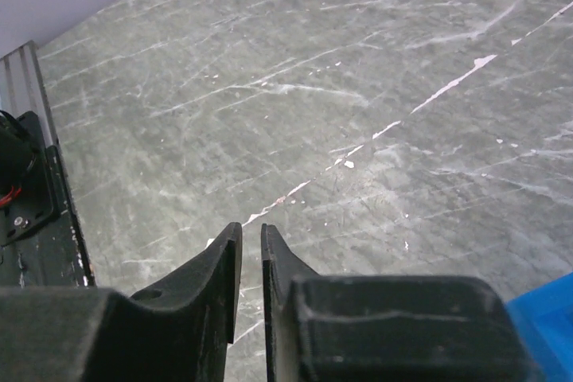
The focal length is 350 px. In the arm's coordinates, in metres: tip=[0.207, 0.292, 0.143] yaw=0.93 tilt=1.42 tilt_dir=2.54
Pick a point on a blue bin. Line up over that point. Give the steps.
Blue bin: pixel (552, 312)
Going straight down, the gripper lands at: (304, 303)
Gap right in the picture: about 0.133 m
Gap up in the picture: about -0.026 m
Picture right, in the arm's axes = (cos(yaw), sin(yaw)) = (cos(0.93), sin(0.93)) = (0.598, 0.802)
Picture up, in the arm's axes = (-sin(yaw), cos(yaw)) = (-0.802, 0.598)
Move = gap right * picture right + gap up * picture up = 0.133 * (0.598, 0.802) + (-0.026) * (-0.802, 0.598) = (0.100, 0.091) m
Target = tip + move = (0.207, 0.292) + (0.100, 0.091) = (0.307, 0.383) m
Distance to move = sqrt(0.100^2 + 0.091^2) = 0.135 m
Lined up to begin with (within 0.02 m)? 0.135 >= 0.02, so no
